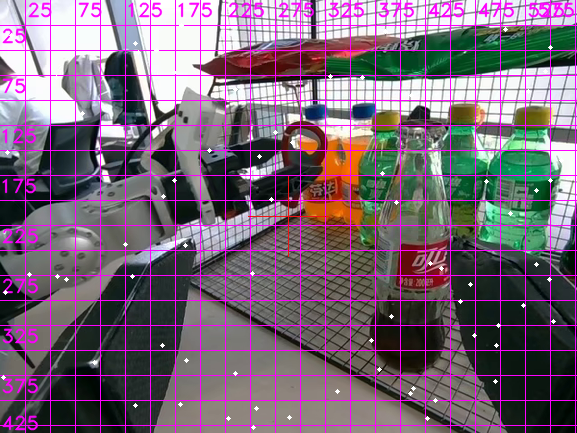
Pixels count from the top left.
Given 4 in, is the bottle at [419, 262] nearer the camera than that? no
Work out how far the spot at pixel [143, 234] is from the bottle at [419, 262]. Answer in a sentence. Measured in 3D, the distance from the spot at pixel [143, 234] to the bottle at [419, 262] is 8.2 in.
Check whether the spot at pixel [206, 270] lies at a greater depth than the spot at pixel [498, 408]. yes
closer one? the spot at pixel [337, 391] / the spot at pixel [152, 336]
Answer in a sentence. Between the spot at pixel [337, 391] and the spot at pixel [152, 336], the lens is nearest to the spot at pixel [152, 336].
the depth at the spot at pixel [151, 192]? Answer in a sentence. The camera sees the spot at pixel [151, 192] at a depth of 11.0 in.
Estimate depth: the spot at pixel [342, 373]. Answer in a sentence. From where the picture was taken, the spot at pixel [342, 373] is about 10.5 in away.
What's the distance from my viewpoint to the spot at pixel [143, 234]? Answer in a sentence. The spot at pixel [143, 234] sits 11.2 in from the camera.
